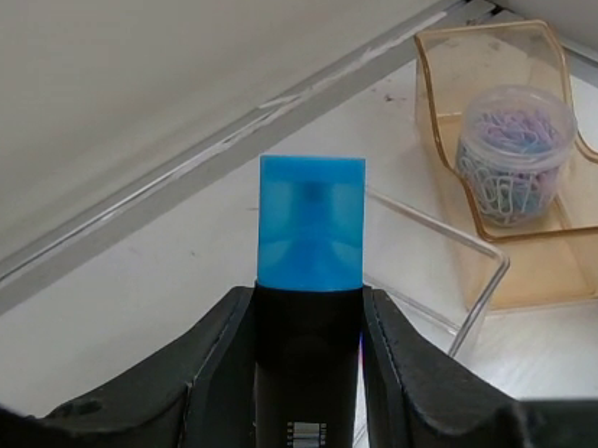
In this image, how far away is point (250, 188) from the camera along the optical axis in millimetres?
355

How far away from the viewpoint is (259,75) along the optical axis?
416 mm

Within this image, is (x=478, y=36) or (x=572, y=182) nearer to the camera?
(x=572, y=182)

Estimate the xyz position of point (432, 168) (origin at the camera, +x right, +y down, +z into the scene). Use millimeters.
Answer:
(83, -34, 347)

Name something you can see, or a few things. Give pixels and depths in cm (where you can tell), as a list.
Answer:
- clear box (455, 262)
- tan-orange box (545, 270): 25.3 cm
- blue cap (311, 230): 13.6 cm

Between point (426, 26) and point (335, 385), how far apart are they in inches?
16.24

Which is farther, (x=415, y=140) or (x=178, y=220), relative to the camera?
(x=415, y=140)

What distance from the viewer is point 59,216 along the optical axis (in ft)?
1.209

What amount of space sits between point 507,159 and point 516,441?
0.269m

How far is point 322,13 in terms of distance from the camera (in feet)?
1.368

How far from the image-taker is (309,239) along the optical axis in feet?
0.444

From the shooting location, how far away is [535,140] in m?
0.286

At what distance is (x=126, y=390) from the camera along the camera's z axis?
0.269ft

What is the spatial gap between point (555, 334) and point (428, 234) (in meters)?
0.086

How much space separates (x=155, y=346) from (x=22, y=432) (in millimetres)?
260

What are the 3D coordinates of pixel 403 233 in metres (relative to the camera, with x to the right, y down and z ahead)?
(0.060, 0.005, 0.320)

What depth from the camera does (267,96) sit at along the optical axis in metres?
0.431

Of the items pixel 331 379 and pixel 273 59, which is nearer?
pixel 331 379
